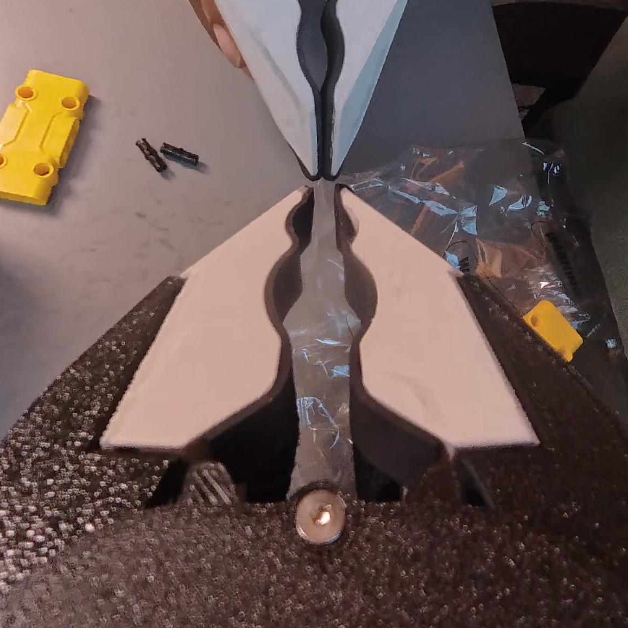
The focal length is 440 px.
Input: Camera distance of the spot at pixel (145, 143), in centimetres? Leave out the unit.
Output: 18.1
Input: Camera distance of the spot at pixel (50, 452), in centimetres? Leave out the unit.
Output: 6.9
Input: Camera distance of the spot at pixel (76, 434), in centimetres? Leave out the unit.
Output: 7.1
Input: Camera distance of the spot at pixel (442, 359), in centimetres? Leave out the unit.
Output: 7.9
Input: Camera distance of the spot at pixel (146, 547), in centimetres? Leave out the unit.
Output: 5.6
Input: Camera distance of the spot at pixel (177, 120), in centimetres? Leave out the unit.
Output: 19.1
